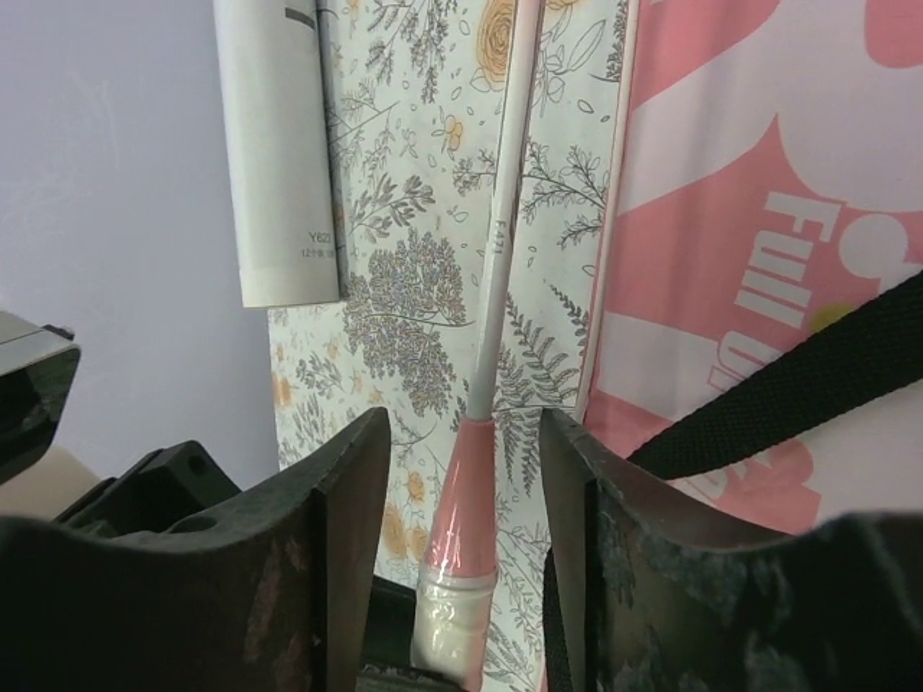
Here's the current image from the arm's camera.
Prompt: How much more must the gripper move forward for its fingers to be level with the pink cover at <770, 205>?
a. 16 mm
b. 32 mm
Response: b. 32 mm

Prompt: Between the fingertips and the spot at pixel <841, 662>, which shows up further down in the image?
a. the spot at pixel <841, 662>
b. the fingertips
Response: a. the spot at pixel <841, 662>

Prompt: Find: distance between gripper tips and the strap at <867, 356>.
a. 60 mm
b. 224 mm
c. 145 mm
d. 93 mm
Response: d. 93 mm

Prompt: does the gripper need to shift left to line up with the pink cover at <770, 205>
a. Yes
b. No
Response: b. No

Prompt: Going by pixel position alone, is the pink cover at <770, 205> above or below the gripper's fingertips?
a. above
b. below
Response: a. above

